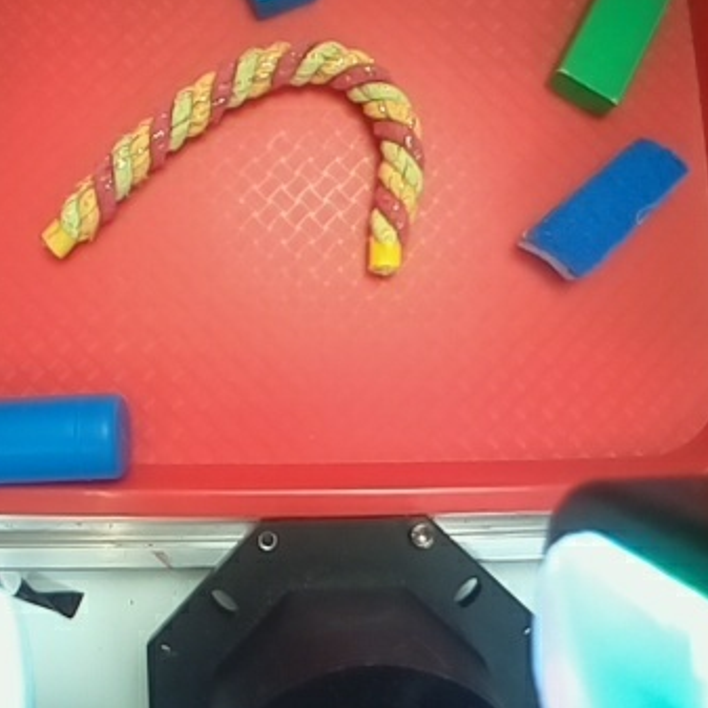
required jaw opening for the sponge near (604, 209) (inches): 1
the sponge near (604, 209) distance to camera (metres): 0.28
